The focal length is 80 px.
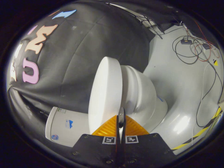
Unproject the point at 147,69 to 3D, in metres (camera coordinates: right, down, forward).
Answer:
(0.363, -0.176, 0.711)

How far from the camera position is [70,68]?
0.59 metres

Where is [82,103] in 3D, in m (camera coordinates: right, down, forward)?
(-0.335, 0.249, 0.786)

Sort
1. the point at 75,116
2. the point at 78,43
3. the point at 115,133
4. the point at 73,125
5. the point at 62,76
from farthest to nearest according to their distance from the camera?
the point at 62,76
the point at 78,43
the point at 75,116
the point at 73,125
the point at 115,133

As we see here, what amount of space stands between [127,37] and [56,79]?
30.97 inches

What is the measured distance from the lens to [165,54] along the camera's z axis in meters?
0.54

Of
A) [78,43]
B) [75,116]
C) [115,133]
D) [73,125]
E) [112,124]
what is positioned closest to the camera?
[115,133]

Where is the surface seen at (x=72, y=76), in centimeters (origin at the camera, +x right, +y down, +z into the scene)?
(-35.9, -8.4, 63.0)

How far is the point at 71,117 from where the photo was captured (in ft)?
1.42

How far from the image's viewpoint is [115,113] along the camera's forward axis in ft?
0.45

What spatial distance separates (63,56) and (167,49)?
0.96 meters

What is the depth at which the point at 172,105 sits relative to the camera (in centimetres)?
34.1

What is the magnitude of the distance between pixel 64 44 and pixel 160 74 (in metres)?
0.88

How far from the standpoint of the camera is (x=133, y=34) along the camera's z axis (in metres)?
0.57

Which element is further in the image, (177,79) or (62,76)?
(62,76)

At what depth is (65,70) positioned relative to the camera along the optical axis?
58.9 centimetres

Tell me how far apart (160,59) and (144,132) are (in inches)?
29.27

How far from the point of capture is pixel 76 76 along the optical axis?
2.102 feet

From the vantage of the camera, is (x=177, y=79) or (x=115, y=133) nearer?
(x=115, y=133)

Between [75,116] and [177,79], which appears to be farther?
[75,116]

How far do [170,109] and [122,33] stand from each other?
78.0 centimetres

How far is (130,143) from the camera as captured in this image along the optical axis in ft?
0.17

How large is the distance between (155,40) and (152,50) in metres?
0.24
